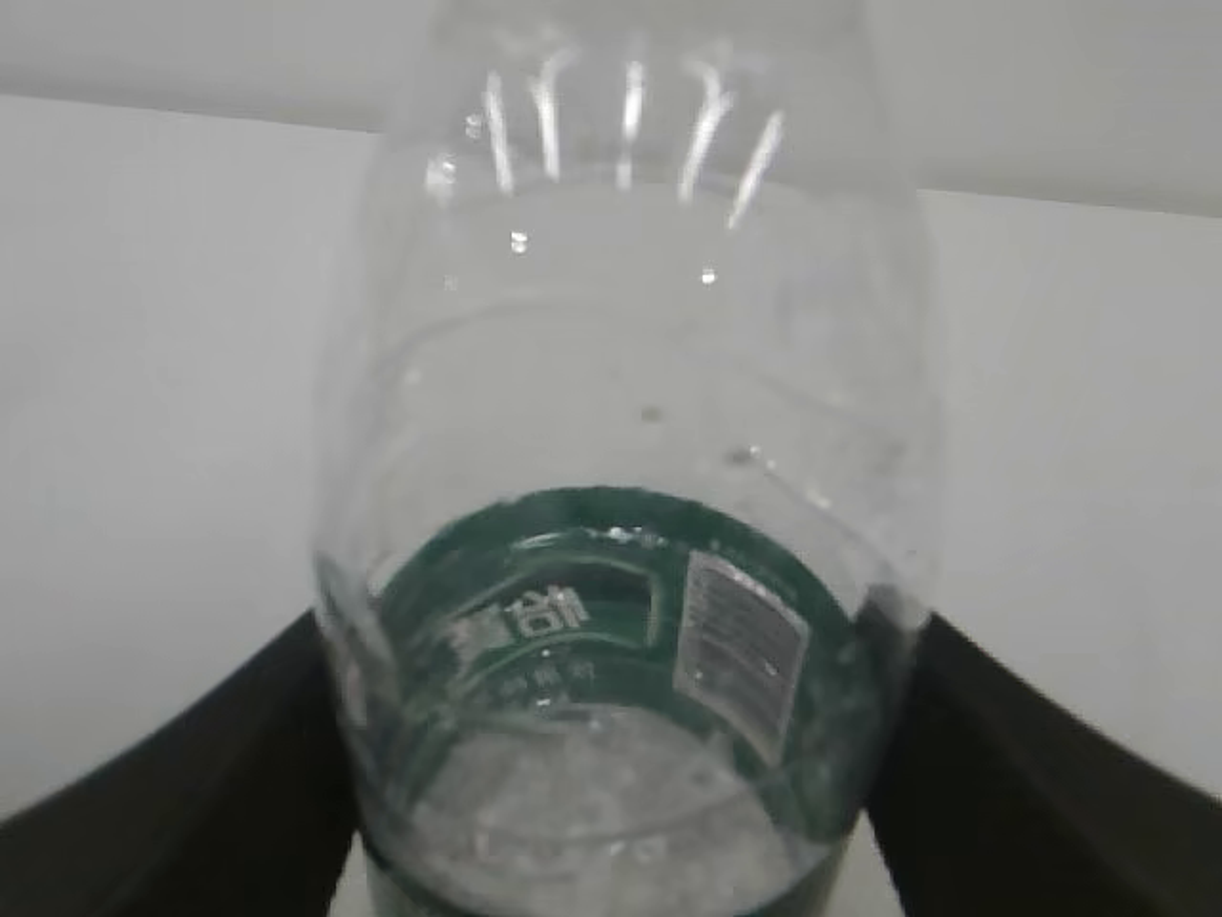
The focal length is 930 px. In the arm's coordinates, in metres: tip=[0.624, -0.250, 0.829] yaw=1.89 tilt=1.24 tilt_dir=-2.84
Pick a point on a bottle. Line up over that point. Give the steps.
Bottle: pixel (631, 383)
Going straight down, the gripper lands at: (581, 863)
Error right in the image ≈ 0.016 m
Error up in the image ≈ 0.146 m
Image right, in the arm's axes = (cos(yaw), sin(yaw)) = (cos(1.89), sin(1.89)) = (-0.314, 0.949)
Image up, in the arm's axes = (-sin(yaw), cos(yaw)) = (-0.949, -0.314)
Move = error right × image right + error up × image up = 0.016 × (-0.314, 0.949) + 0.146 × (-0.949, -0.314) = (-0.144, -0.031) m
Goal = tip + move = (0.624, -0.250) + (-0.144, -0.031) = (0.480, -0.281) m
Distance to move = √((-0.144)² + (-0.031)²) = 0.147 m
Already lined up (within 0.02 m)? 0.147 ≥ 0.02, so no
